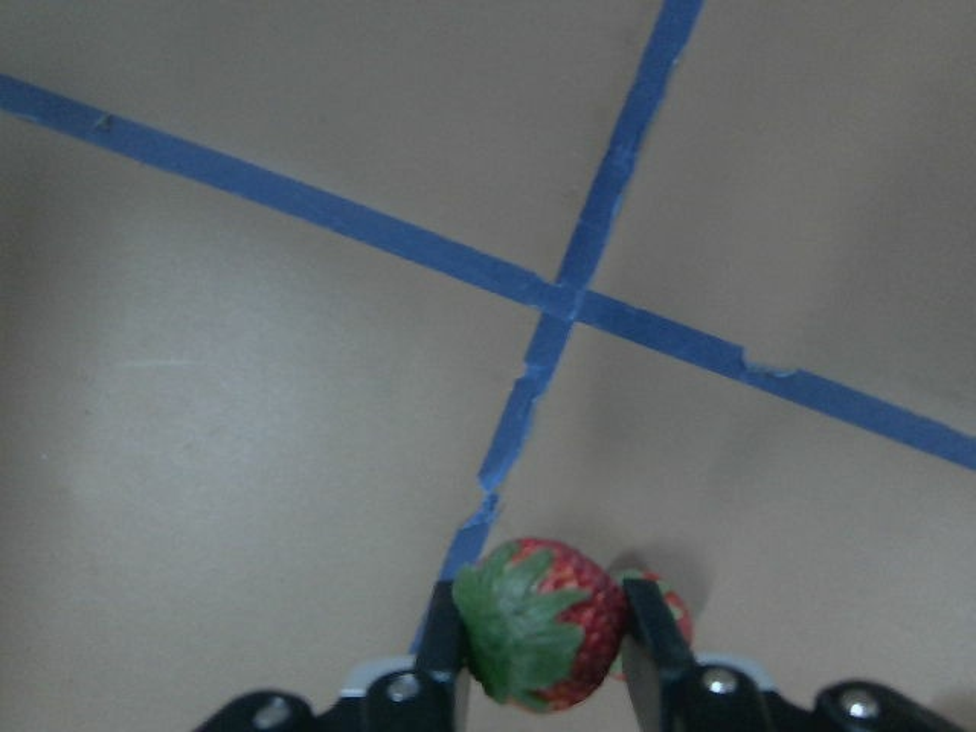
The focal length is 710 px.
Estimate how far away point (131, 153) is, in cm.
19.8
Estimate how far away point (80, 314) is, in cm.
20.8
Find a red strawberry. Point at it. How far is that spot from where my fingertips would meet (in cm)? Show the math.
Where the fingertips would meet: pixel (543, 623), depth ≈ 16.0 cm
Red strawberry: pixel (543, 613), depth ≈ 12.3 cm
Ahead = object depth - fingertip depth = 12.3 - 16.0 = -3.7 cm
Right of the fingertips ≈ -0.3 cm
Down from the fingertips ≈ -1.5 cm
Distance = √(ahead² + right² + down²) = √((-3.7)² + (-0.3)² + (-1.5)²) = 4.0 cm
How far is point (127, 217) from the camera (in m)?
0.202
